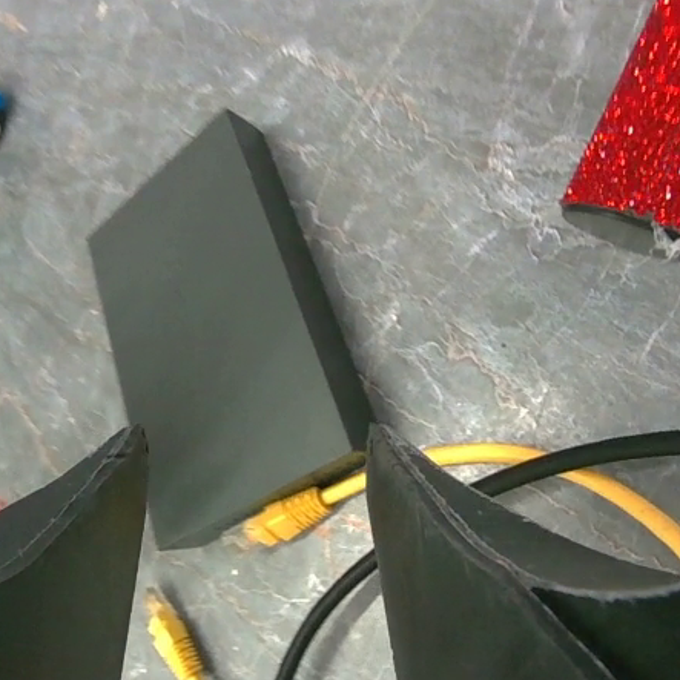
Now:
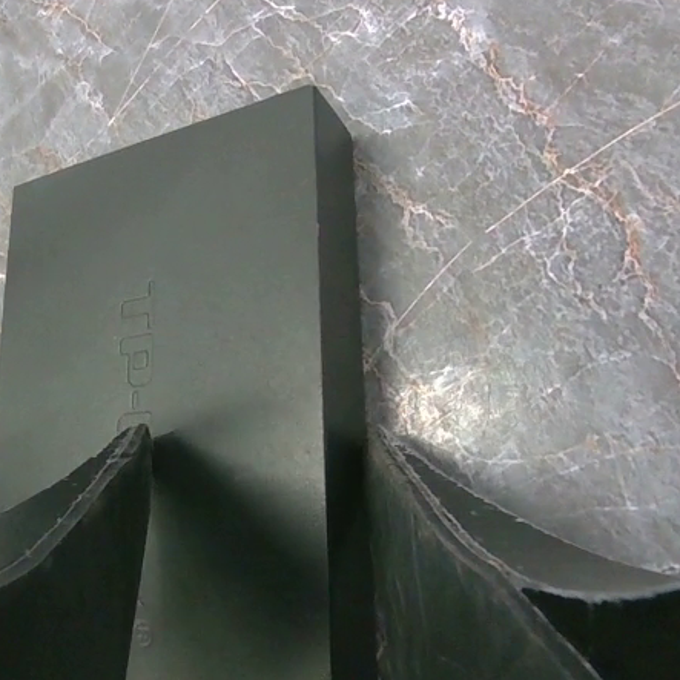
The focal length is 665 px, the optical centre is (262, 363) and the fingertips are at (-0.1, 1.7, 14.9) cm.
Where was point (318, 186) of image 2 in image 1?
[248, 163]
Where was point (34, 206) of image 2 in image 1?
[100, 246]
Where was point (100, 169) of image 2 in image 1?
[129, 207]
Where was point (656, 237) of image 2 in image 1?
[419, 100]
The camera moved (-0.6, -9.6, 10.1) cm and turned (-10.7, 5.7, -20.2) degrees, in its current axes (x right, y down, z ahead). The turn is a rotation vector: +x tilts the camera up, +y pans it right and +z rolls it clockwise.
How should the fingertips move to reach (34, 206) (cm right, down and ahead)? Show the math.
Match in image 1: (100, 246)
Lens distortion: small
With the camera's turn undone = (100, 246) rotated by (10.7, -5.7, 20.2) degrees = (95, 43)
Disparity in y = 43 - 206 = -163 px
Pixels from centre = 43 - 363 = -320 px
Depth = (focal length * move down - pixels from centre * move ahead) / disparity = (665 * (-9.6) - (-320) * 10.1) / (-163) = (-6384 - (-3232)) / (-163) = -3152 / (-163) = 19.3 cm
Right of the camera = (x - centre x) * depth / focal length = (34 - 262) * 19.3 / 665 = -6.6 cm
Down from the camera = (y - centre y) * depth / focal length = (206 - 363) * 19.3 / 665 = -4.6 cm
Offset = (right, down, depth) - fingertips = (-6.6, -4.6, 19.3) - (-0.1, 1.7, 14.9) = (-6.5, -6.3, 4.4) cm
Between the fingers? no
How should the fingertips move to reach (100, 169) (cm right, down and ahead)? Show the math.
Match in image 1: (129, 207)
Lens distortion: small
With the camera's turn undone = (129, 207) rotated by (10.7, -5.7, 20.2) degrees = (139, 12)
Disparity in y = 12 - 169 = -157 px
Pixels from centre = 12 - 363 = -351 px
Depth = (focal length * move down - pixels from centre * move ahead) / disparity = (665 * (-9.6) - (-351) * 10.1) / (-157) = (-6384 - (-3545.1)) / (-157) = -2838.9 / (-157) = 18.1 cm
Right of the camera = (x - centre x) * depth / focal length = (100 - 262) * 18.1 / 665 = -4.4 cm
Down from the camera = (y - centre y) * depth / focal length = (169 - 363) * 18.1 / 665 = -5.3 cm
Offset = (right, down, depth) - fingertips = (-4.4, -5.3, 18.1) - (-0.1, 1.7, 14.9) = (-4.3, -7.0, 3.2) cm
Between the fingers? no
